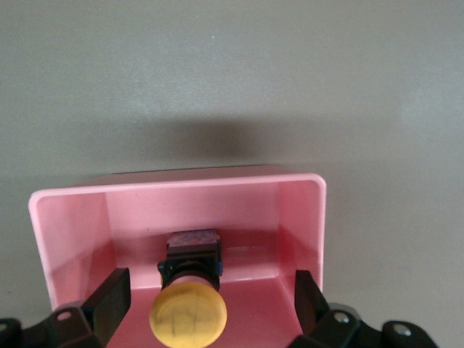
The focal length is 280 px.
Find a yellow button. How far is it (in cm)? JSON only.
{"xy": [189, 311], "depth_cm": 13.6}
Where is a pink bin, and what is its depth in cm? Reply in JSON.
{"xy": [100, 225], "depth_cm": 19.0}
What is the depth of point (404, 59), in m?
0.204
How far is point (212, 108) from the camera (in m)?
0.199
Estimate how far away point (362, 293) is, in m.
0.241
